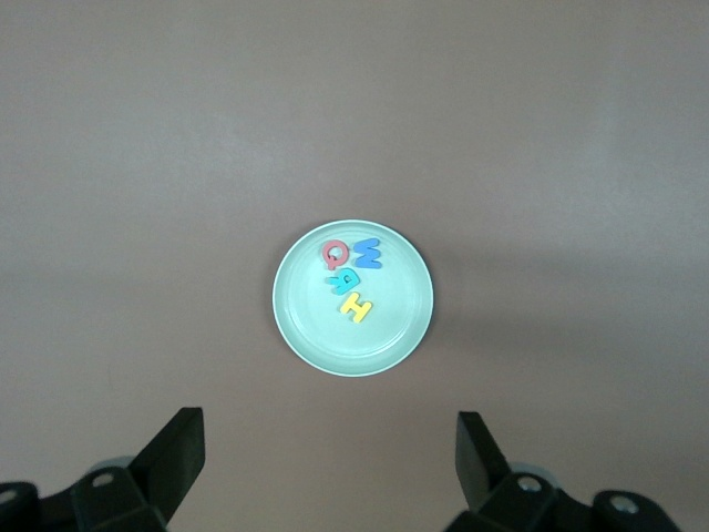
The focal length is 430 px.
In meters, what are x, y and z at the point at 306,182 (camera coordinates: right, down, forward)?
(-0.065, -0.111, 0.541)

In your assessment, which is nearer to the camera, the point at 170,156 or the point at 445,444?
the point at 170,156

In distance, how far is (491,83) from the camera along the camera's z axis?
0.522 m

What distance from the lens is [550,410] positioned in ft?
1.909

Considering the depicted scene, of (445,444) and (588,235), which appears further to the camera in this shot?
(445,444)

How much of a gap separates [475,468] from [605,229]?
52.0 cm

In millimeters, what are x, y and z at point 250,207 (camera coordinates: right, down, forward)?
(-136, -80, 546)

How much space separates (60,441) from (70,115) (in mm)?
440

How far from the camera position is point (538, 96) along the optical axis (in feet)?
1.719

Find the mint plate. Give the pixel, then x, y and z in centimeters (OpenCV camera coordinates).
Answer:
(299,325), at (-7.5, 7.1, 55.7)

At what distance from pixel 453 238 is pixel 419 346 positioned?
148 millimetres

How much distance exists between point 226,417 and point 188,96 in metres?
0.421

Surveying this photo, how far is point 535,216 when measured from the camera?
54.4cm

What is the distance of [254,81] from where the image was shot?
524 millimetres

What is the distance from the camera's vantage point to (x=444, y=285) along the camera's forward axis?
1.832ft

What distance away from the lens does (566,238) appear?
1.799 feet

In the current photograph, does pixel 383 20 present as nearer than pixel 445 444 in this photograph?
Yes

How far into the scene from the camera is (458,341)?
0.569 meters
